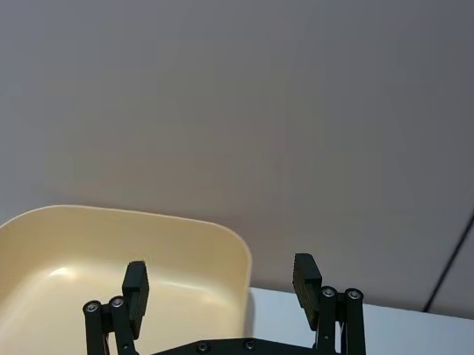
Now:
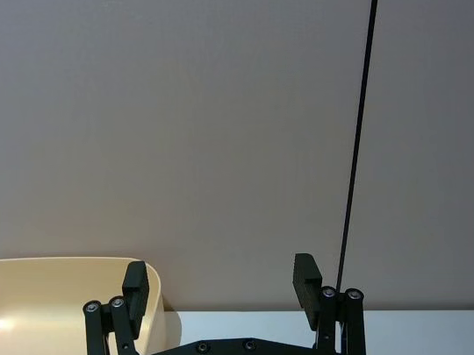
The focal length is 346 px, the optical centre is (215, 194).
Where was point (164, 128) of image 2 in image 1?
[292, 78]
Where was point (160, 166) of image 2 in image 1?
[274, 124]
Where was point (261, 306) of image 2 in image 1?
hidden
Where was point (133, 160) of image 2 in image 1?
[245, 112]
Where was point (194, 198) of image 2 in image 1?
[304, 166]
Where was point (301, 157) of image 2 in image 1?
[449, 134]
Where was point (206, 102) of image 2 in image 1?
[352, 52]
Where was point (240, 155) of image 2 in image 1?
[374, 122]
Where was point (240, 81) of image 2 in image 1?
[402, 29]
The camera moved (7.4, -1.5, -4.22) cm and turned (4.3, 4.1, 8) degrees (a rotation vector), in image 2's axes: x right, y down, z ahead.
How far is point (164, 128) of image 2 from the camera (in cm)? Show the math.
Match in image 1: (292, 78)
Lens distortion: small
Without the rotation = (292, 78) rotated by (-4.3, -4.1, -8) degrees = (251, 100)
Shift in x = 251 − 164 = 87 px
Pixels from centre = 251 − 215 = 36 px
Depth = (focal length × move right − pixels from centre × move ahead) / shift = (346 × 7.4 − 36 × (-4.22)) / 87 = (2560.4 − (-151.92)) / 87 = 2712.32 / 87 = 31.2 cm
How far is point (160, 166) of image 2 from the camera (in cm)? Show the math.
Match in image 1: (274, 124)
Lens distortion: small
Without the rotation = (274, 124) rotated by (-4.3, -4.1, -8) degrees = (240, 145)
Shift in x = 240 − 160 = 80 px
Pixels from centre = 240 − 215 = 25 px
Depth = (focal length × move right − pixels from centre × move ahead) / shift = (346 × 7.4 − 25 × (-4.22)) / 80 = (2560.4 − (-105.5)) / 80 = 2665.9 / 80 = 33.3 cm
